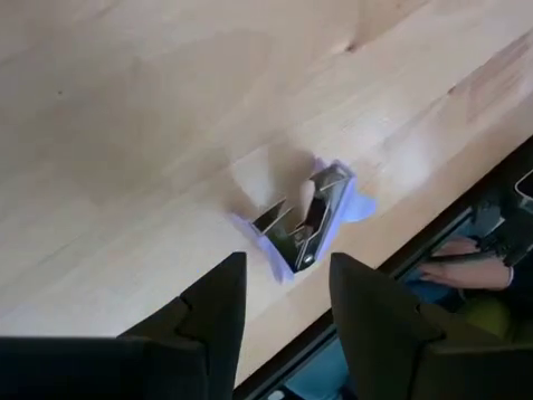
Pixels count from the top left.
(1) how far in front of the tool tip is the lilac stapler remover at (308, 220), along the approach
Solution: 0.041 m
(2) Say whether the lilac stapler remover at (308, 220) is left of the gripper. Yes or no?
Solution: no
